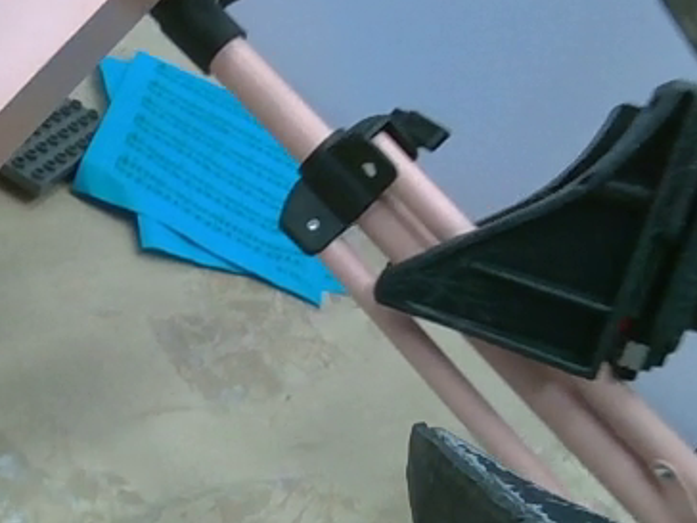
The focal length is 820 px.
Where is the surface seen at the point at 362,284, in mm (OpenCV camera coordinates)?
(4, 9, 324)

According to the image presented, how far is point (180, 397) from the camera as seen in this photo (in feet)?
1.586

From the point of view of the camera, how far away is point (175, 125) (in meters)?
0.717

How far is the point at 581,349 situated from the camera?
0.294 m

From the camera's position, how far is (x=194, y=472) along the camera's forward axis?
44.4 centimetres

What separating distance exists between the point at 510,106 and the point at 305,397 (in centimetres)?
38.6

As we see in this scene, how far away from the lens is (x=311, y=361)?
0.578m

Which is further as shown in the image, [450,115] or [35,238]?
[450,115]

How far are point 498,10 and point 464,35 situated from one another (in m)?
0.038

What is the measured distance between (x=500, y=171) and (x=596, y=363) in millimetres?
541

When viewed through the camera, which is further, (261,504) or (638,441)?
(261,504)

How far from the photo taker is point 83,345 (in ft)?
1.552

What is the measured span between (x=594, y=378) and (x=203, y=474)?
0.785ft

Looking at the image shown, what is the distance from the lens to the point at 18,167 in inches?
21.30

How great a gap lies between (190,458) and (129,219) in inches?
8.43

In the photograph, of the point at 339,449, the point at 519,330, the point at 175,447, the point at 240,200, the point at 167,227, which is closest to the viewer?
the point at 519,330

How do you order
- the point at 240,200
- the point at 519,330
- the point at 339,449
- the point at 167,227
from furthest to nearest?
1. the point at 240,200
2. the point at 167,227
3. the point at 339,449
4. the point at 519,330

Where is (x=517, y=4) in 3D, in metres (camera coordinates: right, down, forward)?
(0.146, -0.229, 0.785)

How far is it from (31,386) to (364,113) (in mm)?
541

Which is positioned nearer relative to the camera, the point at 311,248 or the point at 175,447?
the point at 311,248

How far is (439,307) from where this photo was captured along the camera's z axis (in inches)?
12.09

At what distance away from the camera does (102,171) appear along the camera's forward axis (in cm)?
58.7

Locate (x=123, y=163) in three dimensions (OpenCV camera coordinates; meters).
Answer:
(-0.172, -0.075, 0.612)
